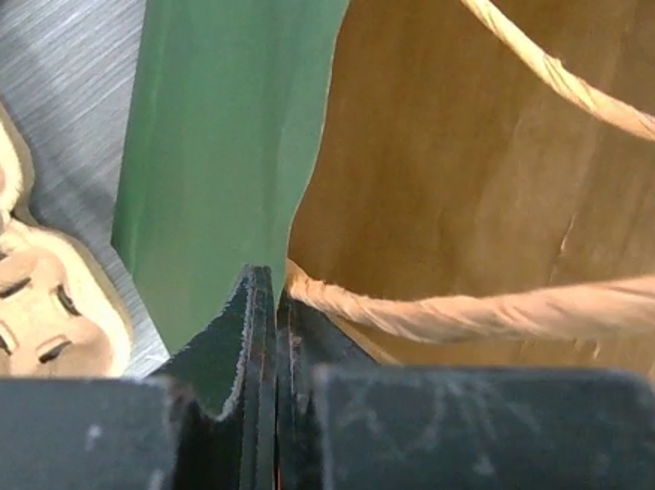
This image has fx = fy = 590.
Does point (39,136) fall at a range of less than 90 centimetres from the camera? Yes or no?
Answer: Yes.
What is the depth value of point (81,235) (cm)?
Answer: Around 36.2 centimetres.
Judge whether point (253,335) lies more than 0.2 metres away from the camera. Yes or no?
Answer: No.
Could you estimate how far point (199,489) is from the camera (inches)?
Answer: Around 1.7 inches.
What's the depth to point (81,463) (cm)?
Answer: Around 3.1 centimetres.
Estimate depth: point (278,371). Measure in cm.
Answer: Around 8.5 centimetres.
